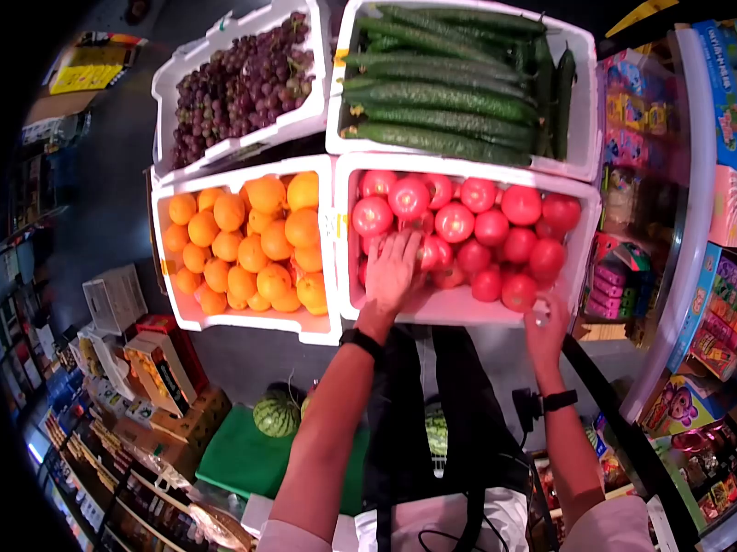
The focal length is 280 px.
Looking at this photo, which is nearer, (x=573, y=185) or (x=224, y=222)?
(x=573, y=185)

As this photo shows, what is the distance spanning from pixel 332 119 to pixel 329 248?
226mm

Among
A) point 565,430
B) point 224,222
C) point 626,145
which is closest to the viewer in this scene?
point 565,430

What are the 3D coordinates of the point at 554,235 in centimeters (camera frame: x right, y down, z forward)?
(34.9, -8.3, 45.3)

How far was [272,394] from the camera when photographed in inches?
48.91

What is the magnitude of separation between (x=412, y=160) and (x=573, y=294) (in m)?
0.388

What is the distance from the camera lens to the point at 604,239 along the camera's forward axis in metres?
0.386

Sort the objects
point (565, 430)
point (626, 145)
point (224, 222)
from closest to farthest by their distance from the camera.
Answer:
point (565, 430), point (626, 145), point (224, 222)

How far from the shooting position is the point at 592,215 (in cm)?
37.6

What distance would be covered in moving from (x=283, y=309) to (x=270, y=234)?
20.2 centimetres

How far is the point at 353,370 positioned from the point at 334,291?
20.9 centimetres

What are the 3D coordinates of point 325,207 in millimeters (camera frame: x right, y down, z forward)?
(-77, -117, 475)

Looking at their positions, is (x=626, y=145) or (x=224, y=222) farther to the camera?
(x=224, y=222)

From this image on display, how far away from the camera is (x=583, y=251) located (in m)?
0.406

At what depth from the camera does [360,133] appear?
0.415 meters

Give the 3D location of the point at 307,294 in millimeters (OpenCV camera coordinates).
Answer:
(-122, 35, 560)

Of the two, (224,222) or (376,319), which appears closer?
(376,319)

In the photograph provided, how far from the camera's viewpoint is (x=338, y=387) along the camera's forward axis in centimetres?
32.0

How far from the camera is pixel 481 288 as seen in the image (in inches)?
21.00

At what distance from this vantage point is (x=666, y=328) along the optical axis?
0.210m

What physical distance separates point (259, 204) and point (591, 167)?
62.5 cm

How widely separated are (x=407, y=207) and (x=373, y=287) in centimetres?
14.0

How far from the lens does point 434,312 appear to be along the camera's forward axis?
52.1 cm
